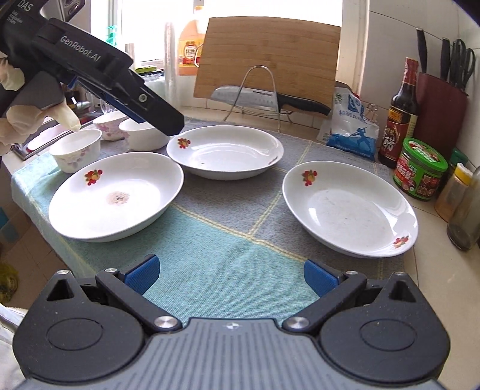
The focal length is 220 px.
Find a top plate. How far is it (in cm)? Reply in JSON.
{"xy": [224, 152], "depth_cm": 37.4}
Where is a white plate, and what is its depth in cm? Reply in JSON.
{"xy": [357, 214], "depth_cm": 25.3}
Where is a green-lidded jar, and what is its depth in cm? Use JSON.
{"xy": [420, 168], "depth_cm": 27.0}
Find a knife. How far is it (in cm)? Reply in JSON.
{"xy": [262, 99], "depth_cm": 47.6}
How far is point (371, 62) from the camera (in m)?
0.368
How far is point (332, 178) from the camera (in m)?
0.299
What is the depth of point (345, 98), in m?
0.416
